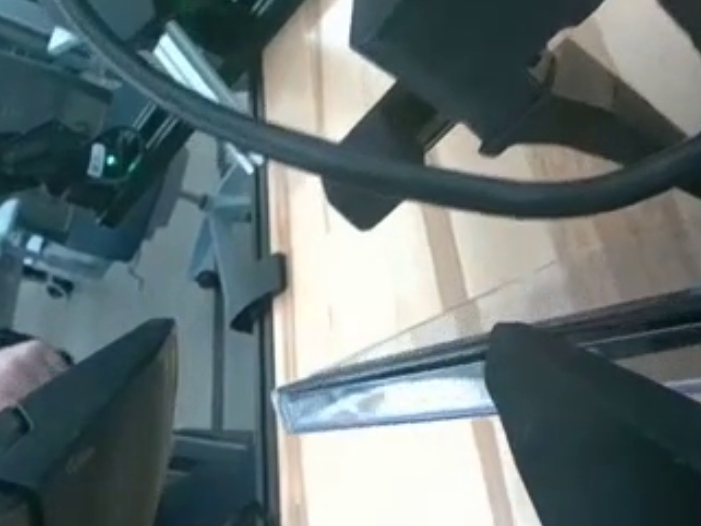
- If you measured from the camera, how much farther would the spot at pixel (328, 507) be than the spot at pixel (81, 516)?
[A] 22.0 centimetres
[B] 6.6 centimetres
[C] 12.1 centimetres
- [A] 22.0 centimetres
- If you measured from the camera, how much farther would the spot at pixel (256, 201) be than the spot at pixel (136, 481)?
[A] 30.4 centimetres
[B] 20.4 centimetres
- [A] 30.4 centimetres
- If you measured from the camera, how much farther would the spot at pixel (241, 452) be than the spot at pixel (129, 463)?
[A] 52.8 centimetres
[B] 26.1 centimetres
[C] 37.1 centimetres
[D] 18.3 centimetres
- [B] 26.1 centimetres
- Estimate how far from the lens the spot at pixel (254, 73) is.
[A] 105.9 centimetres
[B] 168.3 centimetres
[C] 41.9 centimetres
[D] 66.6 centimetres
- [C] 41.9 centimetres
